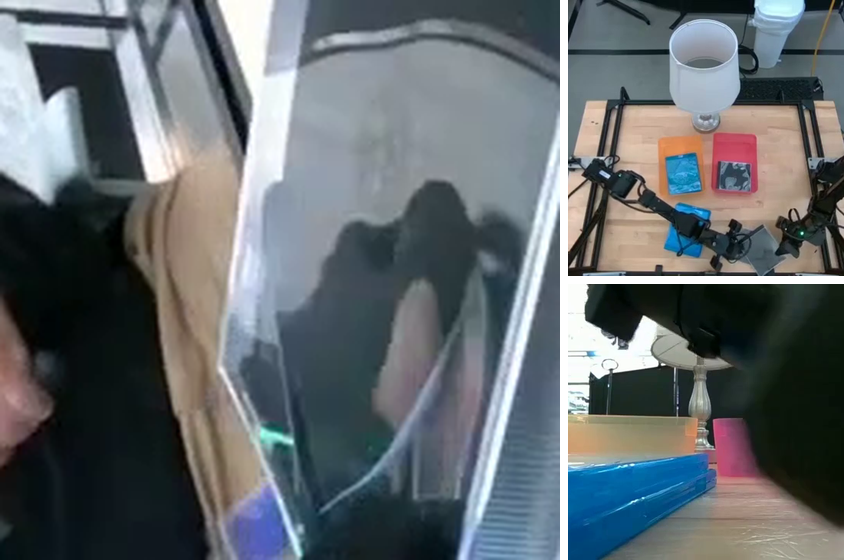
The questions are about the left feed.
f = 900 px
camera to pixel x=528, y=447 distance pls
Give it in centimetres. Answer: That's 7.1 cm.
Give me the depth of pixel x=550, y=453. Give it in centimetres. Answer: Somewhere near 7.1 cm.
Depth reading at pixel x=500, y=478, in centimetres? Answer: Its depth is about 7.1 cm.
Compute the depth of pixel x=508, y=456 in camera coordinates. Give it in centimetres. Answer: Approximately 7.1 cm.
